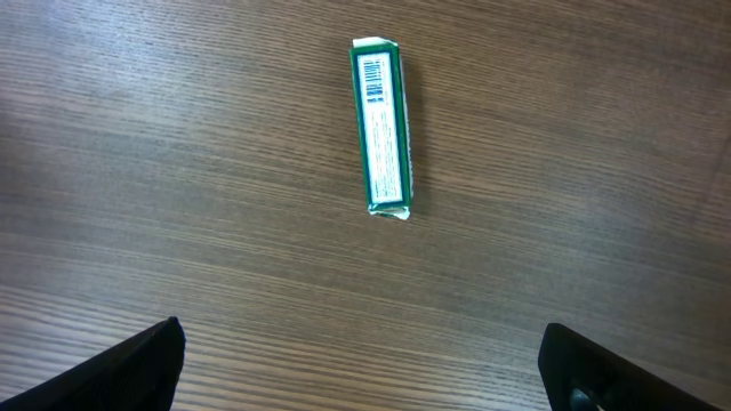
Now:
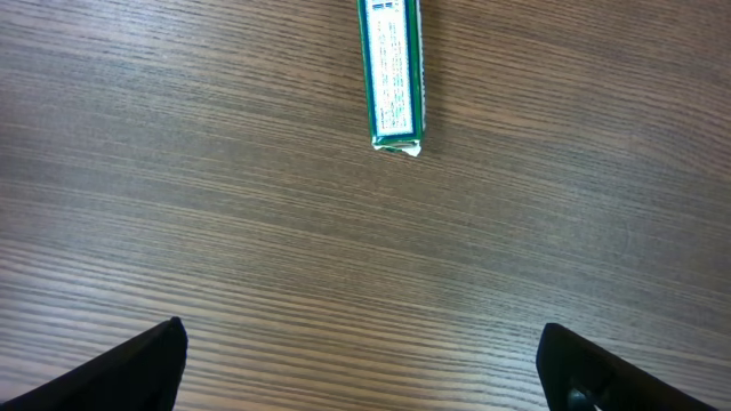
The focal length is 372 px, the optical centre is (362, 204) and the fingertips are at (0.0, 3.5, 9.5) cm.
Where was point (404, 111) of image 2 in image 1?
[395, 183]
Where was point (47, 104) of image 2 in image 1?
[88, 174]
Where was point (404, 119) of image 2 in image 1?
[395, 189]
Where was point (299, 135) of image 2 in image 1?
[305, 200]
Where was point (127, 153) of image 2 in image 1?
[153, 215]
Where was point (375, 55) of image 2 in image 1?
[369, 138]
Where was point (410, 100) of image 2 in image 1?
[399, 174]
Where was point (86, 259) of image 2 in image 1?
[108, 310]
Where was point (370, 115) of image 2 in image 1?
[366, 186]
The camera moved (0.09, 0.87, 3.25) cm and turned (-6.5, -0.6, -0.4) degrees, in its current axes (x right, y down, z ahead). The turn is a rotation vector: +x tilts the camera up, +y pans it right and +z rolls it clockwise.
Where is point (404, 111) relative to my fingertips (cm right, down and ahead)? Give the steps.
Same point in image 1: (395, 183)
Lens distortion: small
Without the rotation = (395, 183) rotated by (6.5, 0.6, 0.4) degrees = (400, 140)
Parallax in y = 140 − 111 = 29 px
Pixels from centre = 140 − 204 = -64 px
Depth = (focal length × move down − pixels from centre × move ahead) / parallax = (372 × 0.87 − (-64) × 3.25) / 29 = (323.64 − (-208)) / 29 = 531.64 / 29 = 18.3 cm
Right of the camera = (x − centre x) × depth / focal length = (404 − 362) × 18.3 / 372 = 2.1 cm
Down from the camera = (y − centre y) × depth / focal length = (111 − 204) × 18.3 / 372 = -4.6 cm
From the fingertips = (right, down, depth) − fingertips = (2.1, -4.6, 18.3) − (0.0, 3.5, 9.5) = (2.1, -8.1, 8.8) cm
Between the fingers? no
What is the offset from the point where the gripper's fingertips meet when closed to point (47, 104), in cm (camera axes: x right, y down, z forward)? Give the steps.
Same point in image 1: (88, 174)
Lens distortion: small
Without the rotation = (88, 174) rotated by (6.5, 0.6, 0.4) degrees = (90, 129)
Parallax in x = 90 − 47 = 43 px
Pixels from centre = 90 − 362 = -272 px
Depth = (focal length × move right − pixels from centre × move ahead) / parallax = (372 × 0.09 − (-272) × 3.25) / 43 = (33.48 − (-884)) / 43 = 917.48 / 43 = 21.3 cm
Right of the camera ≈ -18.3 cm
Down from the camera ≈ -5.8 cm
From the fingertips = (right, down, depth) − fingertips = (-18.3, -5.8, 21.3) − (0.0, 3.5, 9.5) = (-18.3, -9.3, 11.8) cm
Between the fingers? no
